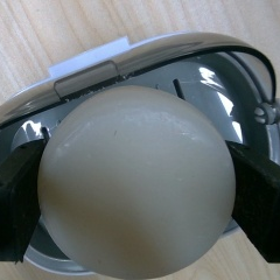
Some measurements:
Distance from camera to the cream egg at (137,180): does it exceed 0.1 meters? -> No.
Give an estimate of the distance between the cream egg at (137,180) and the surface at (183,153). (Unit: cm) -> 1.6 centimeters
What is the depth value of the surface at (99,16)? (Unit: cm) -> Estimated at 13.1 centimeters.
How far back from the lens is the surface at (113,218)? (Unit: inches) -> Roughly 3.1 inches.
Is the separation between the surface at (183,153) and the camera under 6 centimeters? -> No.
